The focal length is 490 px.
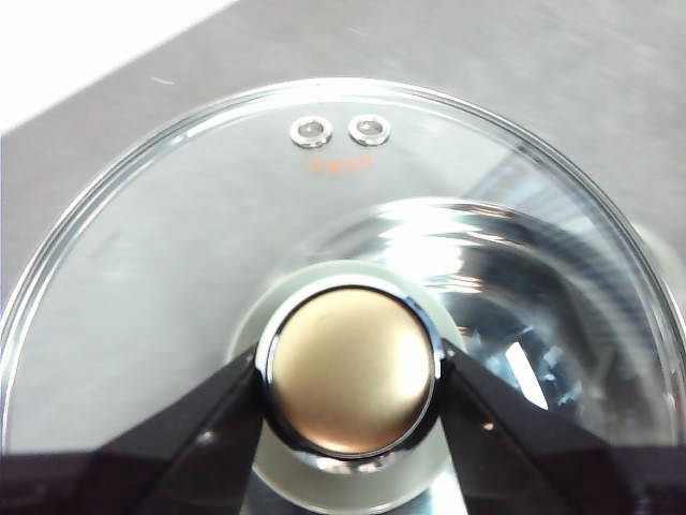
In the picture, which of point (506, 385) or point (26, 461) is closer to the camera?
point (26, 461)

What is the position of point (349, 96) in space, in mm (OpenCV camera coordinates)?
(-1, -71, 214)

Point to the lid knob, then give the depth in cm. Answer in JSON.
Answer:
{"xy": [352, 368], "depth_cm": 10.8}

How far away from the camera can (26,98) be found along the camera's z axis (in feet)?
1.718

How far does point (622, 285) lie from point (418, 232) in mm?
75

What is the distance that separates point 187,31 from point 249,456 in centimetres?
57.9

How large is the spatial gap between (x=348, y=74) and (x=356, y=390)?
47.4cm

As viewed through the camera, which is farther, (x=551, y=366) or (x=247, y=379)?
(x=551, y=366)

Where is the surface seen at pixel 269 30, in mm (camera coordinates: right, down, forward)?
(-93, -261, 560)

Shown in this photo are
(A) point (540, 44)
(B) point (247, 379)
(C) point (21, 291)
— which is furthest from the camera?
(A) point (540, 44)

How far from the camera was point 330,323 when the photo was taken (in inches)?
4.36

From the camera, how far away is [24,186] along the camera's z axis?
0.509 m

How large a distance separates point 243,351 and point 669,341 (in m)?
0.143

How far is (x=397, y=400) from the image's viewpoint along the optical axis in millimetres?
106

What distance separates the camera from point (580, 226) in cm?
18.3

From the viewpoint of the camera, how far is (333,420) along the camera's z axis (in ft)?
0.343

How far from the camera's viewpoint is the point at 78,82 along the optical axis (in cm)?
54.8

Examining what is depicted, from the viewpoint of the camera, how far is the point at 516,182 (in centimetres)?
19.7
